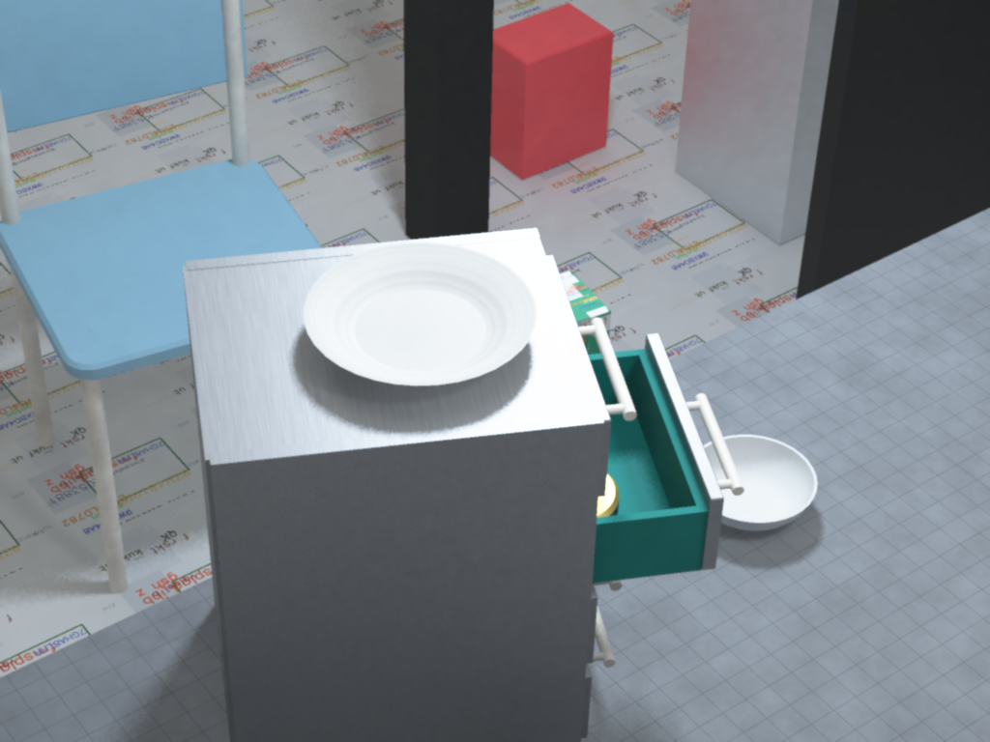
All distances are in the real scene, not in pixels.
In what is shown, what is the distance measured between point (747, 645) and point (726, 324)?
5.931 feet

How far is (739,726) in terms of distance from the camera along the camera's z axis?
1.906 metres

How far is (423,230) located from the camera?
3868mm

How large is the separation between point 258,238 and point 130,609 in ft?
1.994

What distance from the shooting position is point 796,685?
6.384 ft

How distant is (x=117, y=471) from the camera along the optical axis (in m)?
3.405

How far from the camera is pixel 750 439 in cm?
216.4

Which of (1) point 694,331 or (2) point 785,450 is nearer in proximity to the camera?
(2) point 785,450

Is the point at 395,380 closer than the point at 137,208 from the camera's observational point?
Yes

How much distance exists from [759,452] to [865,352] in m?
0.250

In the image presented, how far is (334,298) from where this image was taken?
169.2 cm

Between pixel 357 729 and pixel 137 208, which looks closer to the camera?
pixel 357 729

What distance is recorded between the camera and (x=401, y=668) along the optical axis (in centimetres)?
173.6

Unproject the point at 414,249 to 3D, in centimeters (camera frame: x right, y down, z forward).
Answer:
(-6.9, -10.3, 173.6)

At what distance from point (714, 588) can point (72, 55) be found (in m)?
1.484

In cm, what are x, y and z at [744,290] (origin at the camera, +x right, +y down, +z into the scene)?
(46.8, -15.1, 382.8)

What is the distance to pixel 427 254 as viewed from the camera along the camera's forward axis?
1735 mm

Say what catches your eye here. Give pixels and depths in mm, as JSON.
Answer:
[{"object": "plate", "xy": [420, 313], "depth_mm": 1696}]
